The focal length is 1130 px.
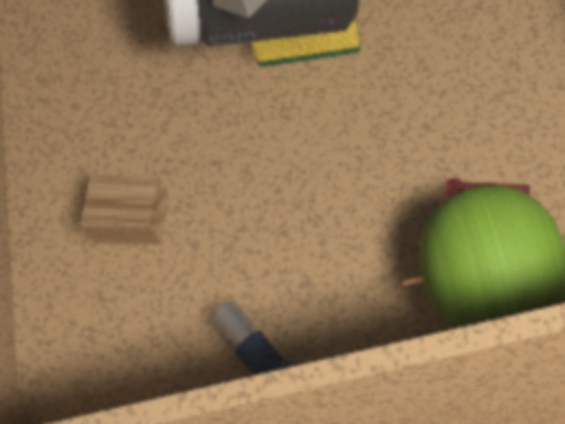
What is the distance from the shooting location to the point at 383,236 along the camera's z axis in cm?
62.9

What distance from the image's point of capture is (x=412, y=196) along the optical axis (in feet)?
2.09

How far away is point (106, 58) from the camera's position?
2.352 feet

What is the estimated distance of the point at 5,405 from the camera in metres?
0.60

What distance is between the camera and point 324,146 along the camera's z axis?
66.1 centimetres

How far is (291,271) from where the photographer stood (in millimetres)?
629

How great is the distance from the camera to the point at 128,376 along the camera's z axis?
2.029 ft

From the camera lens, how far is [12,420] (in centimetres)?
60.6
